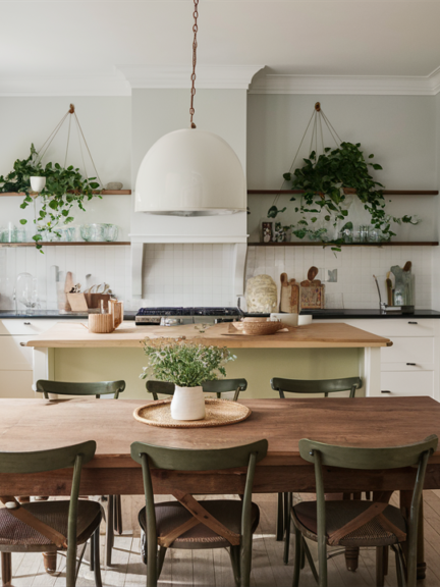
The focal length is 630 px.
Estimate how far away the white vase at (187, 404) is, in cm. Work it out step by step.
Endpoints: (187, 386), (187, 420)
Actual span ≈ 13.4 cm
Span in the image = 420 - 386 = 34 px
Depth = focal length * actual span / span in the image = 630 * 13.4 / 34 = 248.3 cm
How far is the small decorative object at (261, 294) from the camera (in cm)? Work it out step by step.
Endpoints: (261, 274), (261, 313)
Actual span ≈ 33.1 cm
Span in the image = 313 - 274 = 39 px
Depth = focal length * actual span / span in the image = 630 * 33.1 / 39 = 534.7 cm
